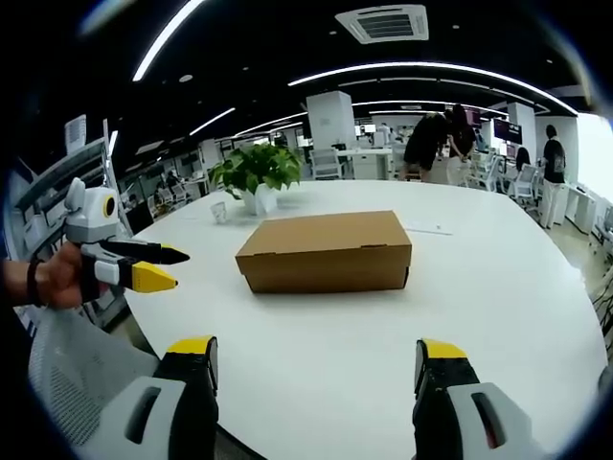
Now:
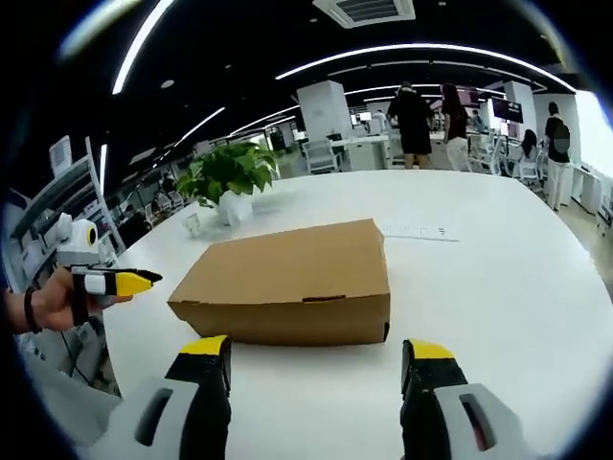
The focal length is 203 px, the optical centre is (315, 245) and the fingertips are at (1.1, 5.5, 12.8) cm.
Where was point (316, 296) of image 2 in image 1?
[367, 245]
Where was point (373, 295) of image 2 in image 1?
[401, 245]
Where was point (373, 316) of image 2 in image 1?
[398, 262]
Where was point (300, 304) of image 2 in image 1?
[357, 249]
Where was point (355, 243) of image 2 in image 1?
[381, 223]
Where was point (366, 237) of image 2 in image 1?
[389, 219]
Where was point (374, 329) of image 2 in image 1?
[396, 274]
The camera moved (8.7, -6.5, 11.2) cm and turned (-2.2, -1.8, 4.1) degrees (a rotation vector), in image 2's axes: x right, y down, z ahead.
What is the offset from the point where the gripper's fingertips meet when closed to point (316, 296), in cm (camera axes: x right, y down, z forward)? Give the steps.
Match in image 1: (367, 245)
Lens distortion: small
Corrected for the turn = (367, 245) rotated by (2.2, 1.8, -4.1) degrees = (373, 233)
Shift in y = 233 − 296 = -63 px
Pixels from centre = 233 − 245 = -12 px
Depth = (focal length × move down − pixels from centre × move ahead) / shift = (203 × (-6.5) − (-12) × 11.2) / (-63) = (-1319.5 − (-134.4)) / (-63) = -1185.1 / (-63) = 18.8 cm
Right of the camera = (x − centre x) × depth / focal length = (316 − 315) × 18.8 / 203 = 0.1 cm
Down from the camera = (y − centre y) × depth / focal length = (296 − 245) × 18.8 / 203 = 4.7 cm
Offset = (right, down, depth) − fingertips = (0.1, 4.7, 18.8) − (1.1, 5.5, 12.8) = (-1.0, -0.8, 6.0) cm
Would closing now pinch that exact spot? no
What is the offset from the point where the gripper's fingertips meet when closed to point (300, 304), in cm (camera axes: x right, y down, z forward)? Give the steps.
Match in image 1: (357, 249)
Lens distortion: small
Corrected for the turn = (357, 249) rotated by (2.2, 1.8, -4.1) degrees = (364, 238)
Shift in y = 238 − 304 = -66 px
Pixels from centre = 238 − 245 = -7 px
Depth = (focal length × move down − pixels from centre × move ahead) / shift = (203 × (-6.5) − (-7) × 11.2) / (-66) = (-1319.5 − (-78.4)) / (-66) = -1241.1 / (-66) = 18.8 cm
Right of the camera = (x − centre x) × depth / focal length = (300 − 315) × 18.8 / 203 = -1.4 cm
Down from the camera = (y − centre y) × depth / focal length = (304 − 245) × 18.8 / 203 = 5.5 cm
Offset = (right, down, depth) − fingertips = (-1.4, 5.5, 18.8) − (1.1, 5.5, 12.8) = (-2.5, 0.0, 6.0) cm
Would closing now pinch that exact spot? no
